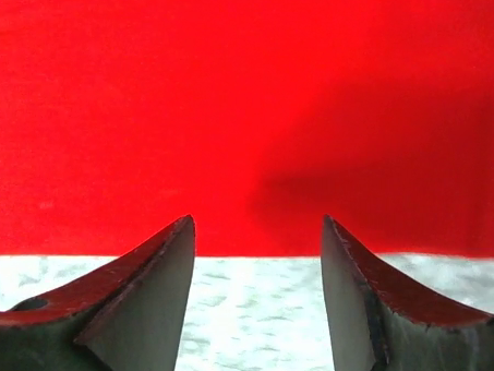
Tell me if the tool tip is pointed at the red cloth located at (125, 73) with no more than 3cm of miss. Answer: No
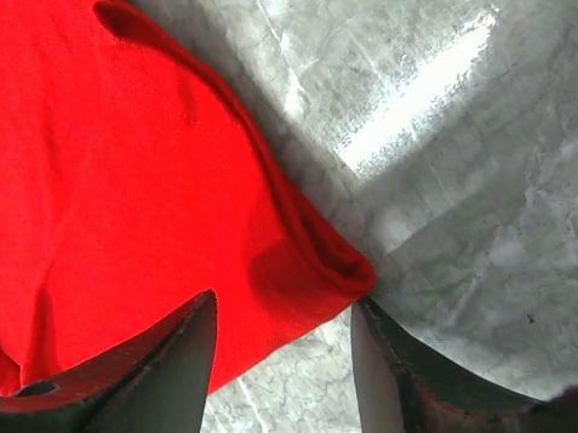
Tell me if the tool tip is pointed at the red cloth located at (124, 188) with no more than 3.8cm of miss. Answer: No
